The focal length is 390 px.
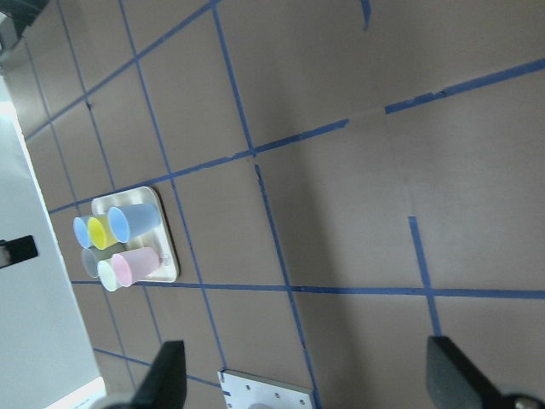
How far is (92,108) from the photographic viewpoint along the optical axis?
36.82 inches

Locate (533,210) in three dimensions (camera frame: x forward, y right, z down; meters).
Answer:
(0.415, 0.271, 0.009)

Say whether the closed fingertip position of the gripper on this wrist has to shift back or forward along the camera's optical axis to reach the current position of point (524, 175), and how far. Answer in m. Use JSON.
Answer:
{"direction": "forward", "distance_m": 0.253}

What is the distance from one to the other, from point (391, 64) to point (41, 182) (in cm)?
118.9

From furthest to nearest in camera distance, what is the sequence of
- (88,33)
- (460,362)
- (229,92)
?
(88,33), (229,92), (460,362)

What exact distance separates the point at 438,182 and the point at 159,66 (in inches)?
21.58

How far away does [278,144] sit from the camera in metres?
0.611

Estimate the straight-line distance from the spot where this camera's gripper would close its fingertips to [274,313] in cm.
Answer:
56.9

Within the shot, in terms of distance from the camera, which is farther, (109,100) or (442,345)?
(109,100)

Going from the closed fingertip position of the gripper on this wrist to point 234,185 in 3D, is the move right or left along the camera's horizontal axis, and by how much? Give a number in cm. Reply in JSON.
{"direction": "left", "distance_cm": 8.6}

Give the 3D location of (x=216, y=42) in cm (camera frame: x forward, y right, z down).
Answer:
(63.8, -9.8, -25.9)

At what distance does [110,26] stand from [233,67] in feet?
1.188

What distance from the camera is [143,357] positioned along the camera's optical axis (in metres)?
1.097

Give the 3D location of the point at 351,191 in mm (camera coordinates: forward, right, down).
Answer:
(549, 103, -15)

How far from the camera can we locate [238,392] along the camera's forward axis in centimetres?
83.4

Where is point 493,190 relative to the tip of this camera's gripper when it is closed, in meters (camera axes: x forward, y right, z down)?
(0.276, 0.229, -0.073)

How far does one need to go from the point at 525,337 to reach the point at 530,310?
1.39 inches

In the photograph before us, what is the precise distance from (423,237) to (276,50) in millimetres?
331

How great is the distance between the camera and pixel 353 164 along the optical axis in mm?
537

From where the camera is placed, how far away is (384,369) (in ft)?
1.929

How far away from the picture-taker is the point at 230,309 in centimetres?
79.1

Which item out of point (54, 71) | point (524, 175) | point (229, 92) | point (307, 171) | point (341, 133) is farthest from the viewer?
point (54, 71)

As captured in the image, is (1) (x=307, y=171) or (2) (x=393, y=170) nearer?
(2) (x=393, y=170)

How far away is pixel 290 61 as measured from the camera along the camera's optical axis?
1.837 feet

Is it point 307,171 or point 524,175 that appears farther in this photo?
point 307,171

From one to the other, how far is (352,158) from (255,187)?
19.0cm

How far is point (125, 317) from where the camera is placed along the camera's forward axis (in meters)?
1.104
